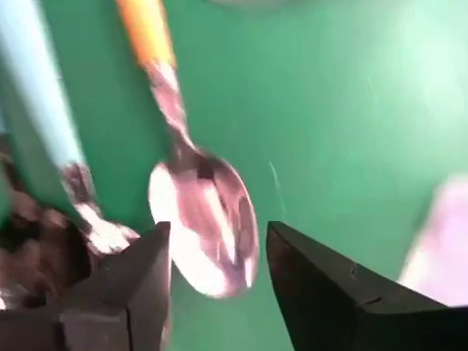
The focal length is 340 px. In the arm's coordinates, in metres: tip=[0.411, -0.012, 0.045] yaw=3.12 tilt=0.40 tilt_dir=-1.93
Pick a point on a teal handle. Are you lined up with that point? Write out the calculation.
Teal handle: at (12, 11)
Spot straight below the gripper: (208, 226)
Error right in the image ≈ -0.076 m
Error up in the image ≈ 0.082 m
Image right, in the arm's axes = (cos(yaw), sin(yaw)) = (cos(3.12), sin(3.12)) = (-1.000, 0.022)
Image up, in the arm's axes = (-sin(yaw), cos(yaw)) = (-0.022, -1.000)
Move = error right × image right + error up × image up = -0.076 × (-1.000, 0.022) + 0.082 × (-0.022, -1.000) = (0.074, -0.084) m
Goal = tip + move = (0.411, -0.012) + (0.074, -0.084) = (0.485, -0.096) m
Distance to move = √(0.074² + (-0.084)²) = 0.112 m
Lined up (within 0.02 m)? 0.112 ≥ 0.02, so no
